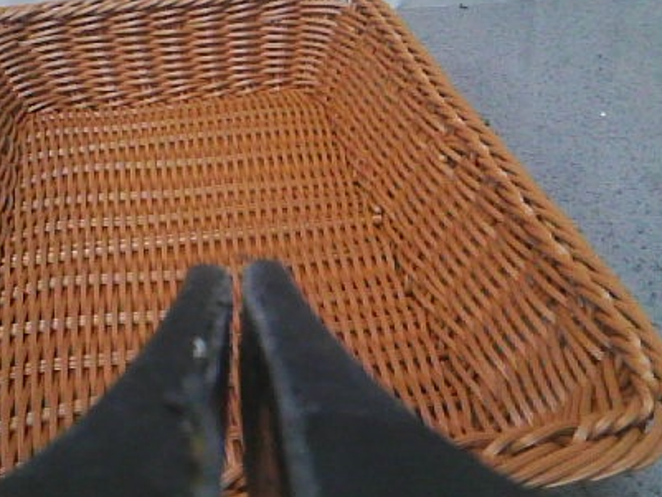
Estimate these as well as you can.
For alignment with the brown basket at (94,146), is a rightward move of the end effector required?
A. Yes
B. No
B

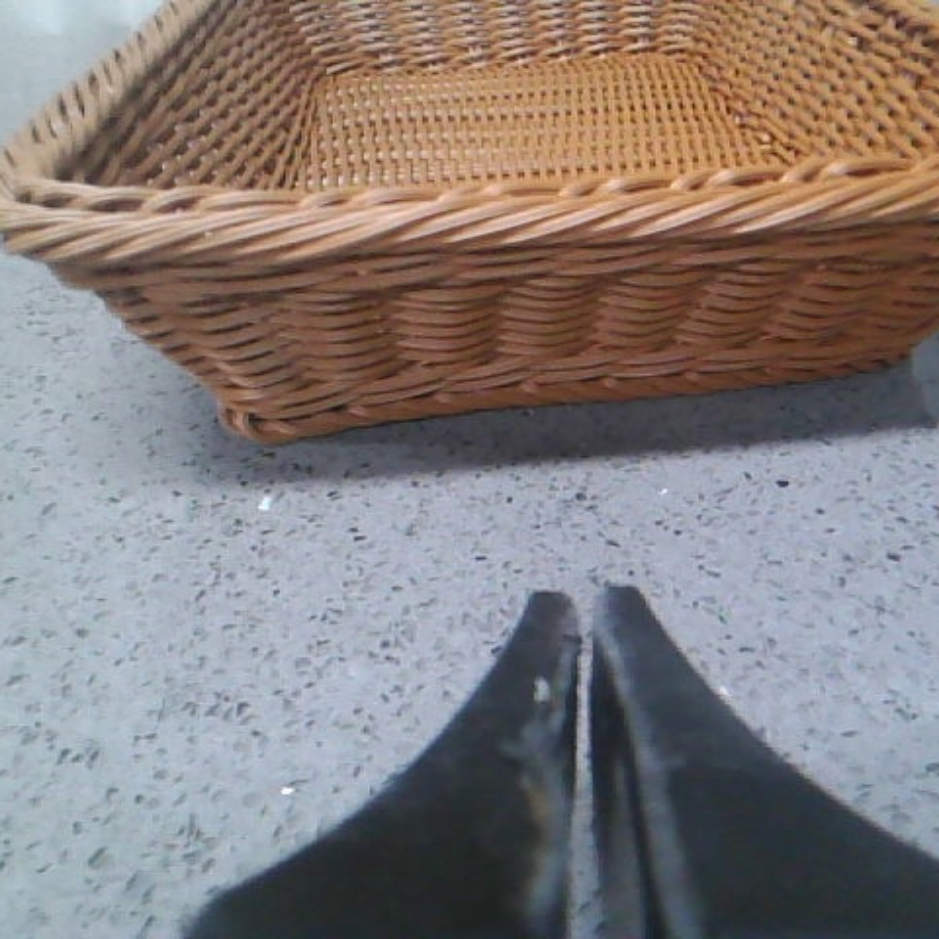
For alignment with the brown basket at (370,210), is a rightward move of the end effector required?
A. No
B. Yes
A

